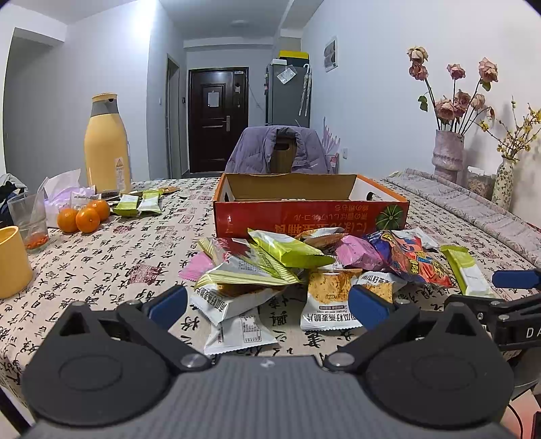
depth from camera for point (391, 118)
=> 132.6 centimetres
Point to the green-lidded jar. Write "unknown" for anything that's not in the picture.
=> unknown
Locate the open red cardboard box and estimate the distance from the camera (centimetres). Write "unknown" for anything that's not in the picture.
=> (311, 216), 37.1 centimetres
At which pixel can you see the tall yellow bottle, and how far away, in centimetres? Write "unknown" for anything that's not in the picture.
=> (107, 145), 55.9 centimetres
